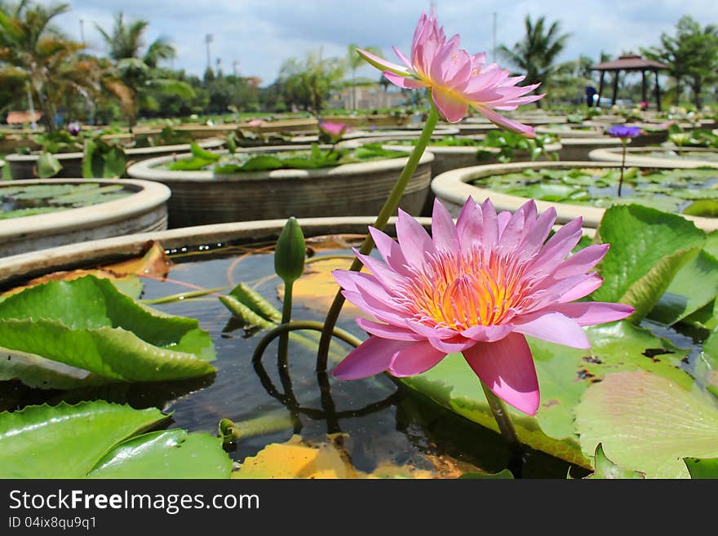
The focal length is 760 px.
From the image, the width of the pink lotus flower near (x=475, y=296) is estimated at 11.5 centimetres.
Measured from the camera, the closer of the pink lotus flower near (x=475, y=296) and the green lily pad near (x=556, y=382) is the pink lotus flower.
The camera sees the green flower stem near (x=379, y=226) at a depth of 43.5 centimetres.
